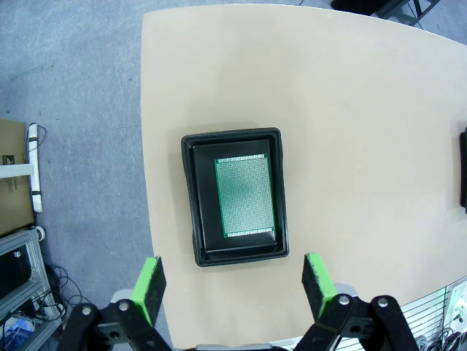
Input: check: width of the black tray located at (x=206, y=150) < 0.3m?
Output: Yes.
Input: Figure out the length of the black tray located at (x=206, y=150). [metres] Digits only.
Output: 0.189
Input: Looking at this photo, what's the depth of the black tray located at (x=206, y=150), in metres? Digits only.
Output: 0.384
